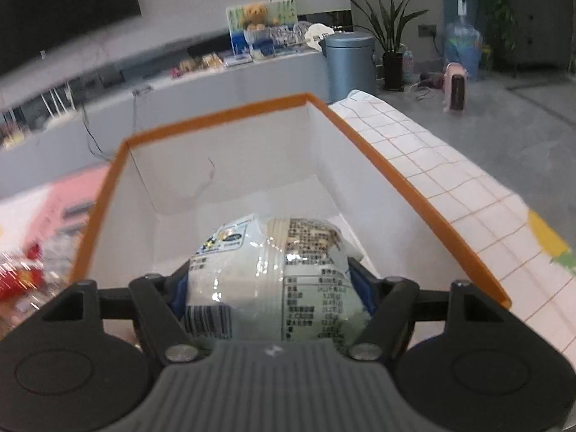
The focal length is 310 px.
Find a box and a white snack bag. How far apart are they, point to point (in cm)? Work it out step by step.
Box: pixel (413, 195), depth: about 17.1 cm
White snack bag: pixel (274, 275), depth: about 8.7 cm
Gap across the image: about 8.3 cm
Depth gap = 17.1 - 8.7 = 8.4 cm
Total distance = sqrt(gap across the image^2 + depth gap^2) = sqrt(8.3^2 + 8.4^2) = 11.8 cm
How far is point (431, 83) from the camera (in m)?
1.703
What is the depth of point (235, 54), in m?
1.597
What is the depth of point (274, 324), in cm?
8.1
